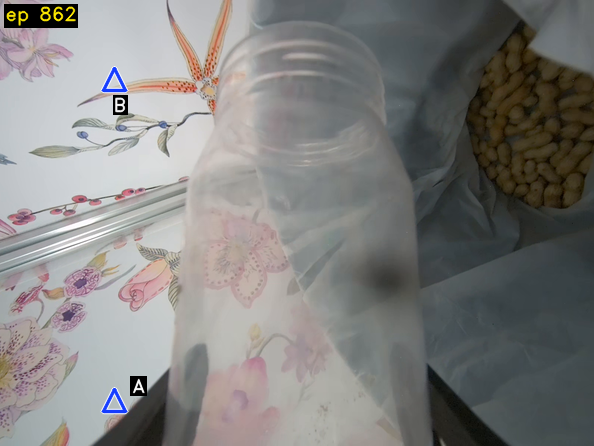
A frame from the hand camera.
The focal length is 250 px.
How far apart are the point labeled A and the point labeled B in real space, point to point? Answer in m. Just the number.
0.344
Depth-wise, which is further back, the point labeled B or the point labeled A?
point labeled A
